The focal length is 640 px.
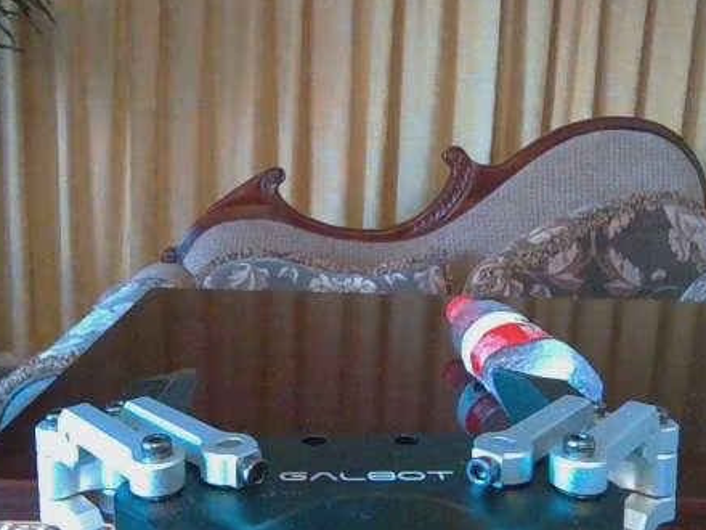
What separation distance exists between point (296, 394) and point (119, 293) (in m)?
1.205

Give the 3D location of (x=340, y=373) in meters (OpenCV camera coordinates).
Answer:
(-0.011, 0.094, 0.558)

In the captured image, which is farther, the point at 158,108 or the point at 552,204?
the point at 158,108

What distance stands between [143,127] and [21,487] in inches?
86.15

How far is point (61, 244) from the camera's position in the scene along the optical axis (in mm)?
2379

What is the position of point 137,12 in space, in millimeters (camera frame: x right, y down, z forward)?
(-808, -947, 2273)

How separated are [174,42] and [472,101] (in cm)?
115.5

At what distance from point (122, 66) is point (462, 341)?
2.172 meters

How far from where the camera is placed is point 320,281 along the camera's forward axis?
5.735 ft

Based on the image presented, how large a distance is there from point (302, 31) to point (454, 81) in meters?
0.614

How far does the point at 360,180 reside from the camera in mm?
2476

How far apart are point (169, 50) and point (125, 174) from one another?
1.648 ft

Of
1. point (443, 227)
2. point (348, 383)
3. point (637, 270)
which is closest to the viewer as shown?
point (348, 383)

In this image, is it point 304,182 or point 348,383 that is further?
point 304,182

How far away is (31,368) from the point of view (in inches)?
42.28

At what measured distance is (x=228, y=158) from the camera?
95.19 inches

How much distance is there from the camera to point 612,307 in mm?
777

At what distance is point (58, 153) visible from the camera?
2331 mm

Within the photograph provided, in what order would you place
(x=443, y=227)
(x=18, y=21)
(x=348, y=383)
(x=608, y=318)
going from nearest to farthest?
(x=348, y=383)
(x=608, y=318)
(x=443, y=227)
(x=18, y=21)

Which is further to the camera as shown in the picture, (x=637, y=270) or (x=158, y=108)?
(x=158, y=108)

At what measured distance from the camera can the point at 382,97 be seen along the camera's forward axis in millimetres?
2410

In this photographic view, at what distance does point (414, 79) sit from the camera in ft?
7.914

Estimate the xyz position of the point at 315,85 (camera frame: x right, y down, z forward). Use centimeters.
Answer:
(-14.6, -68.7, 238.7)
